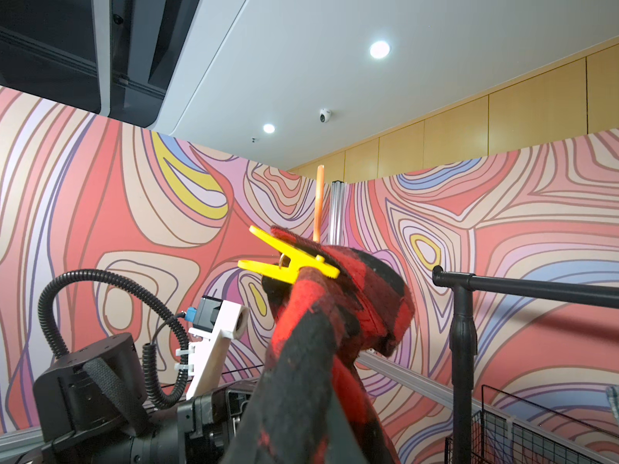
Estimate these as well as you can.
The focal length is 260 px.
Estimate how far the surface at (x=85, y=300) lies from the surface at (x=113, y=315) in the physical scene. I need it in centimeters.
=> 5.7 cm
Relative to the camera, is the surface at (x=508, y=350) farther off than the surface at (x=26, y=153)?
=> yes
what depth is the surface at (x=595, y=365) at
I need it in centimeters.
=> 44.9 cm
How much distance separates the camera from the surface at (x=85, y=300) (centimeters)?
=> 48.3 cm
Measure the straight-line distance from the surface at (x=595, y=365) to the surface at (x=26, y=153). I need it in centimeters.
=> 102.8 cm
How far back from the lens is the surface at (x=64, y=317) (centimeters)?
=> 46.3 cm
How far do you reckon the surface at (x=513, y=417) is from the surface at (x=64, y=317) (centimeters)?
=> 85.1 cm
